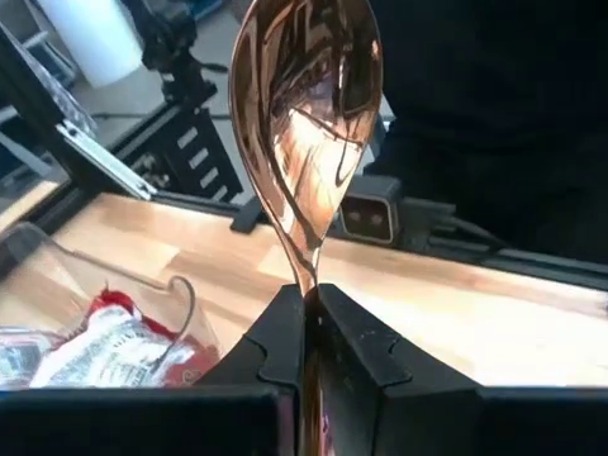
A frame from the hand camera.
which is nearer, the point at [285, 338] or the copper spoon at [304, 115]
the point at [285, 338]
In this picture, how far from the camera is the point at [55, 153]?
about 523 millimetres
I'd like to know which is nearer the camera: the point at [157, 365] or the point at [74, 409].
the point at [74, 409]
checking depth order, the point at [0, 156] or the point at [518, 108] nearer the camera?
the point at [518, 108]
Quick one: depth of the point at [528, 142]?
about 596 millimetres
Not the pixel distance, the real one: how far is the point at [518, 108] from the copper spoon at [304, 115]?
about 557 millimetres
